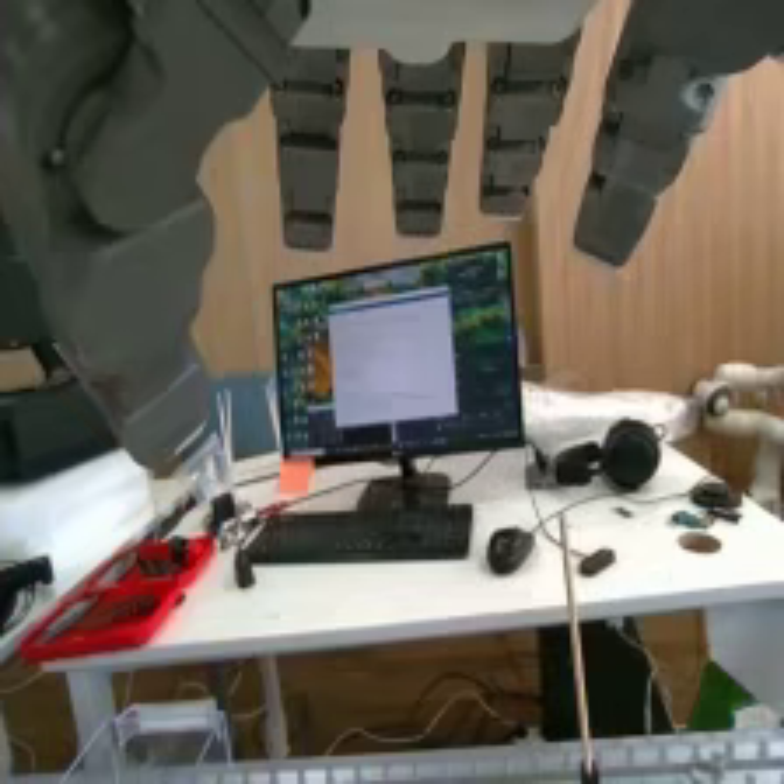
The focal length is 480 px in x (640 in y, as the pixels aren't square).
From end to end, how long is the monitor near (397, 358) in metres? Answer in JSON.
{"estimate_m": 0.534}
what depth is the monitor near (397, 358) at
Use metres. Answer in JSON.
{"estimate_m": 1.050}
